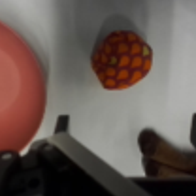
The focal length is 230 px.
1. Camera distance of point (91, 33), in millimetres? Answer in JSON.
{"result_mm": 278}
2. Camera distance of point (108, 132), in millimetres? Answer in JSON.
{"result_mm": 320}
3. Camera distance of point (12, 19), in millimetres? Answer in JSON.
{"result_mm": 264}
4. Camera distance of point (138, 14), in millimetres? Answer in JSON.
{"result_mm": 277}
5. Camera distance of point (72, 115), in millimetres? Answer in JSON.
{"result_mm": 307}
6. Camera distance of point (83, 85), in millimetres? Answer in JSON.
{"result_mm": 296}
